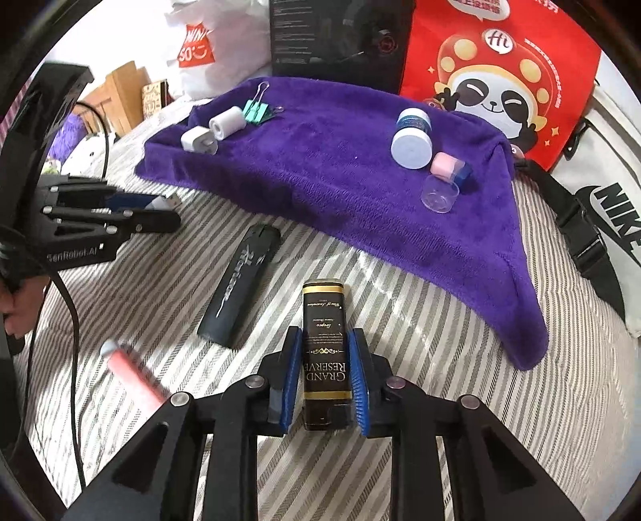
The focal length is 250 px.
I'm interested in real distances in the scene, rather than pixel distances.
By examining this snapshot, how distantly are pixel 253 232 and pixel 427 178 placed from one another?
150 mm

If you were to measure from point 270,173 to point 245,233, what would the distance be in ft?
0.151

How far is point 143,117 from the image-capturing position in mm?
563

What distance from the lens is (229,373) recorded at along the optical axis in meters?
0.114

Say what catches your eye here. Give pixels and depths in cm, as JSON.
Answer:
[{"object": "black Grand Reserve box", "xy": [323, 353], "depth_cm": 11.1}]

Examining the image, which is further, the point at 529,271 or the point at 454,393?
the point at 529,271

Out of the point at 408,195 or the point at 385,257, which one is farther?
the point at 408,195

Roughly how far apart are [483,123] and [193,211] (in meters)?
0.310

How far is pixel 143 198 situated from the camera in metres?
0.151

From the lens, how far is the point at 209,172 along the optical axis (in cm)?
15.9

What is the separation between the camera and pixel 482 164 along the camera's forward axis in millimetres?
204

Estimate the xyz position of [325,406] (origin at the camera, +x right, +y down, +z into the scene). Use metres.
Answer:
(0.000, 0.061, 0.100)

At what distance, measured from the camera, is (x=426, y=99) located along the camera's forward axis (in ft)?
0.756

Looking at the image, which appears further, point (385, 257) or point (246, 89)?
point (246, 89)

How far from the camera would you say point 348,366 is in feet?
0.355

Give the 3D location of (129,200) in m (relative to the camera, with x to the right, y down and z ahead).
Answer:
(-0.154, -0.056, 0.140)

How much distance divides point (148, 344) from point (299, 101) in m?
0.315

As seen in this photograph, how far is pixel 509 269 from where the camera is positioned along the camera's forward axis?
0.106m
